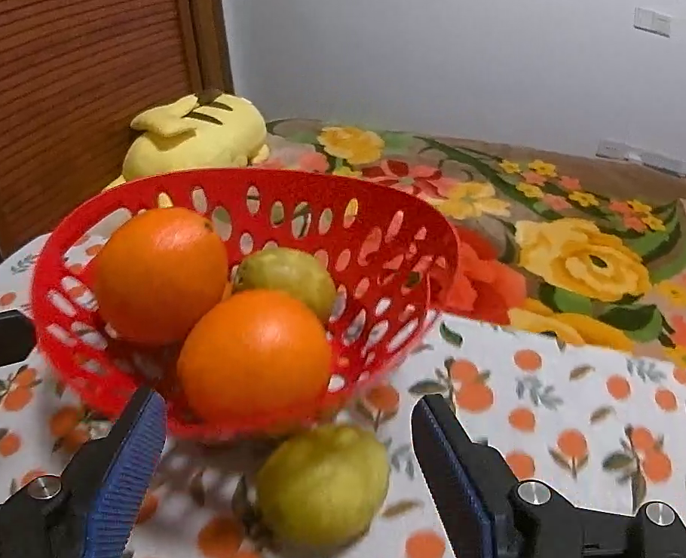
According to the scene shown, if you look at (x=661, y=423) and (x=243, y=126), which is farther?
(x=243, y=126)

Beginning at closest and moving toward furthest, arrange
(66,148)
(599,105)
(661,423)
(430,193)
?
(661,423)
(66,148)
(430,193)
(599,105)

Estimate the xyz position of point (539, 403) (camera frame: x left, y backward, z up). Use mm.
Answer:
(-132, -281, -81)

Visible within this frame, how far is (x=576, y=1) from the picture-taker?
1.45 m

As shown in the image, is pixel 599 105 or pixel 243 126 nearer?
pixel 243 126

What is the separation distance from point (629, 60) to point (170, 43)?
1.74 meters

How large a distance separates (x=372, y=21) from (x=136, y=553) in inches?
81.61

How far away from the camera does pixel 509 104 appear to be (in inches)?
72.71

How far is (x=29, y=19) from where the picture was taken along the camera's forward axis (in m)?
0.64

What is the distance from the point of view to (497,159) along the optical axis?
1217mm

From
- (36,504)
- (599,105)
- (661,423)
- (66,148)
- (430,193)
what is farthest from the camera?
(599,105)

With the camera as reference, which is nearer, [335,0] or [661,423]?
[661,423]

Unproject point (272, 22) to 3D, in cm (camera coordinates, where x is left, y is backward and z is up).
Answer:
(30.8, -196.0, 122.6)

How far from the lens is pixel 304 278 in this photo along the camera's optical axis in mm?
297

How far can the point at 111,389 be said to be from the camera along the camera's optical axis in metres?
0.21

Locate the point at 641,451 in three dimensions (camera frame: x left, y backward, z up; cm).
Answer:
(-19.8, -24.3, -11.0)

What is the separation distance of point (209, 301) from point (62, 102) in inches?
32.21

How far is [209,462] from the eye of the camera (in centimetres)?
25.1

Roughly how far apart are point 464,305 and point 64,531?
75.4 centimetres

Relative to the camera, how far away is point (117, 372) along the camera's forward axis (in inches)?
9.62

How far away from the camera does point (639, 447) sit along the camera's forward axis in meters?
0.24

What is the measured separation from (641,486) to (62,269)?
15.33 inches

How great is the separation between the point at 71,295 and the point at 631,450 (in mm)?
373
